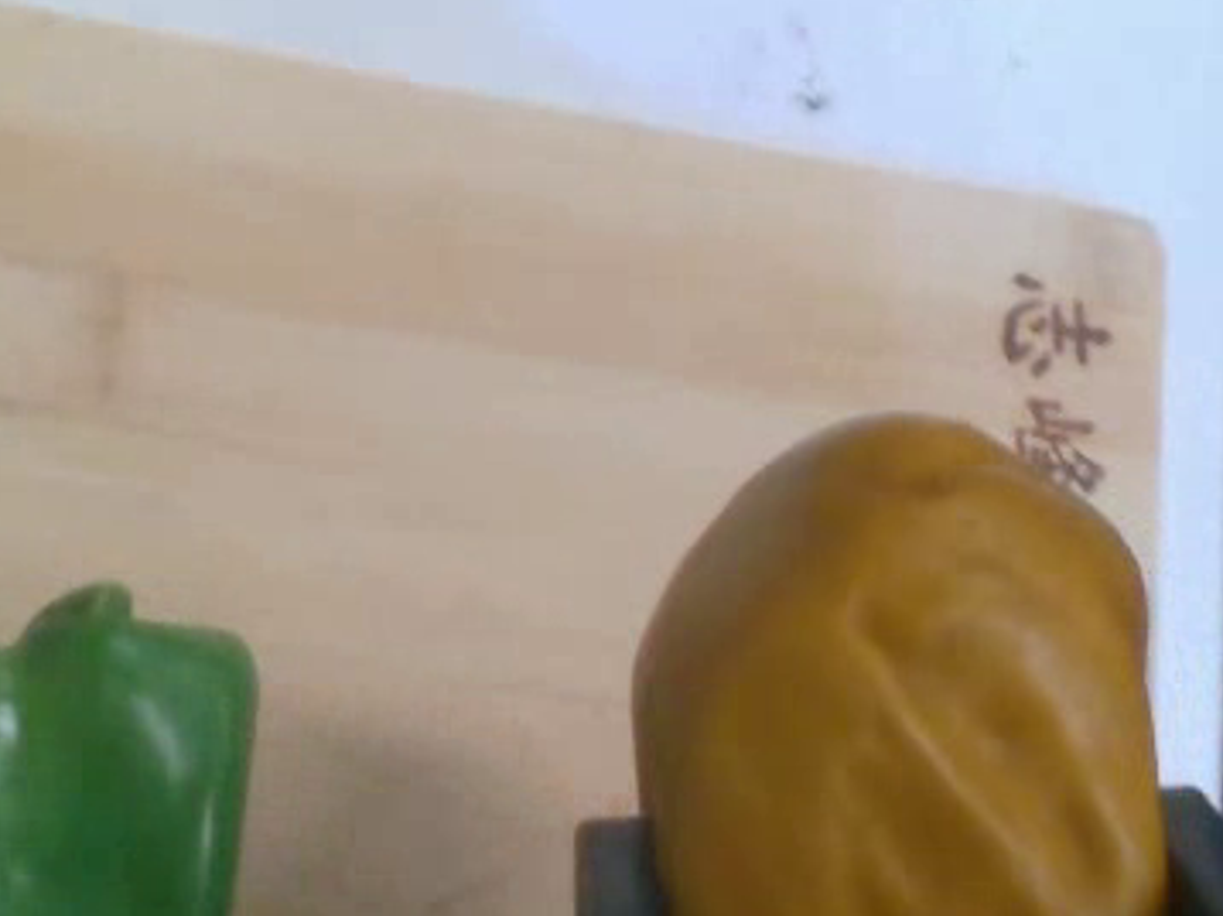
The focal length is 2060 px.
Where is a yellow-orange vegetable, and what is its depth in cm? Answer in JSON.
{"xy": [886, 678], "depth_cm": 16.7}
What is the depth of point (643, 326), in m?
0.35
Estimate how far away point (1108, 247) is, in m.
0.36
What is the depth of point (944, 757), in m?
0.16
